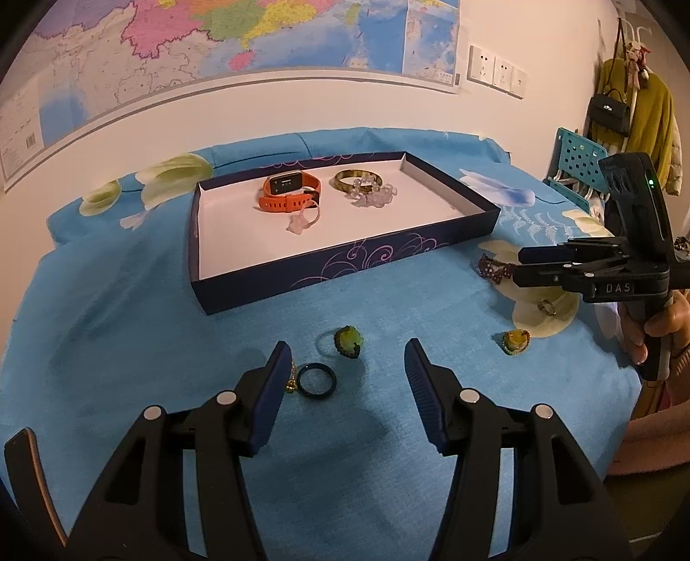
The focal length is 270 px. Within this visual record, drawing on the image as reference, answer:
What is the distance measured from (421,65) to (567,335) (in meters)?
0.491

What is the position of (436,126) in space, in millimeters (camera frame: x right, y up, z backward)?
(186, 317, -469)

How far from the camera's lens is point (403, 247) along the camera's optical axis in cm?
21.2

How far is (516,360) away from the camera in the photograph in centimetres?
15.2

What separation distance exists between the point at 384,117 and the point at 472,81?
0.251 meters

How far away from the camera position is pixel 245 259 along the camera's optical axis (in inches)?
8.25

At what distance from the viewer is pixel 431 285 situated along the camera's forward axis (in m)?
0.202

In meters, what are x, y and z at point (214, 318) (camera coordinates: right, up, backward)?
(-0.092, -0.028, -0.166)

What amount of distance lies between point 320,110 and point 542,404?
1.470 feet

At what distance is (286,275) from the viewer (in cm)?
17.7

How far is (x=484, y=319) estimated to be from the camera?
17.9 cm

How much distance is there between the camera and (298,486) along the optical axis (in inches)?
3.76

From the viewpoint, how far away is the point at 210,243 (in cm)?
22.3

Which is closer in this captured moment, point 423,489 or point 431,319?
point 423,489

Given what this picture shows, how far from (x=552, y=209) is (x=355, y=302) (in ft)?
1.339

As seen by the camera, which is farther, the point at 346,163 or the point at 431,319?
the point at 346,163

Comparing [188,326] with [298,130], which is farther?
[298,130]

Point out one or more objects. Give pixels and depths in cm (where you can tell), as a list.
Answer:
- green-stone ring (347,340)
- gold bangle (357,179)
- yellow-stone ring (515,340)
- orange watch (289,192)
- dark blue tray (345,268): 19.8 cm
- dark ring (317,380)
